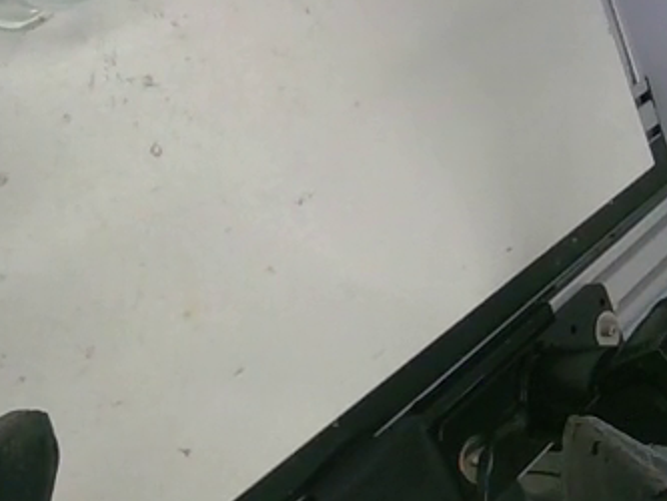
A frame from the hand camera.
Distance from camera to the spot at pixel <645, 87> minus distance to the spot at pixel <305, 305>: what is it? about 26.8 cm
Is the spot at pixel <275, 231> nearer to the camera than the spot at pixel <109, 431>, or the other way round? the spot at pixel <109, 431>
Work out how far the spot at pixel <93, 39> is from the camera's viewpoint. about 42.3 cm
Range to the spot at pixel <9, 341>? about 38.2 cm
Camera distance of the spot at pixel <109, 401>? about 40.7 cm
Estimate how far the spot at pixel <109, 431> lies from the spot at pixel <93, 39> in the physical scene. about 18.7 cm
